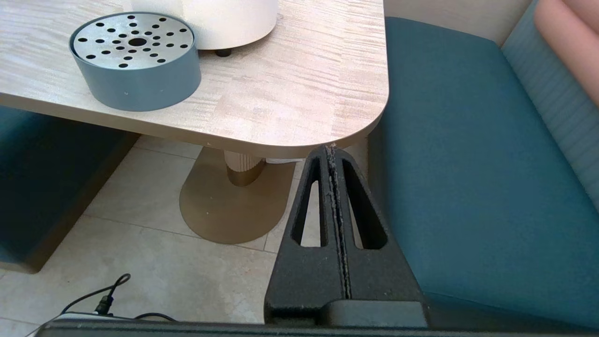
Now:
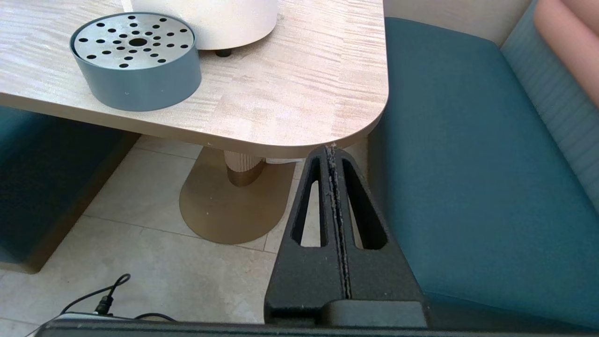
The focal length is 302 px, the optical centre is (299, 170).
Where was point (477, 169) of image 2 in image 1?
[477, 169]
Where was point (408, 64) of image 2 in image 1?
[408, 64]
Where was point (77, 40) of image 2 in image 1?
[77, 40]
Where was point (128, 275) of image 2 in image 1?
[128, 275]
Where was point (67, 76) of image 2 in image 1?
[66, 76]
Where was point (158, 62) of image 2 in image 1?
[157, 61]
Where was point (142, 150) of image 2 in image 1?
[142, 149]
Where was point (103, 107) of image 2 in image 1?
[102, 107]
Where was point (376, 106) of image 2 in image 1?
[377, 106]
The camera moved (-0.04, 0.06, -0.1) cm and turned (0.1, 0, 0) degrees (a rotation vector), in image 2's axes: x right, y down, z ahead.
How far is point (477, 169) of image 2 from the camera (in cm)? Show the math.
Match in image 1: (477, 169)
Lens distortion: small
Corrected for the turn = (477, 169) rotated by (-0.1, 0, 0) degrees = (477, 170)
Shift in y = 170 - 169 = 1 px, too small to triangulate
Estimated depth ≈ 77.0 cm
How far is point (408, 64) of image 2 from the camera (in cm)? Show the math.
Match in image 1: (408, 64)
Lens distortion: small
Corrected for the turn = (408, 64) rotated by (-0.1, 0, 0) degrees = (408, 65)
Shift in y = 65 - 64 = 1 px, too small to triangulate
Estimated depth ≈ 106.2 cm
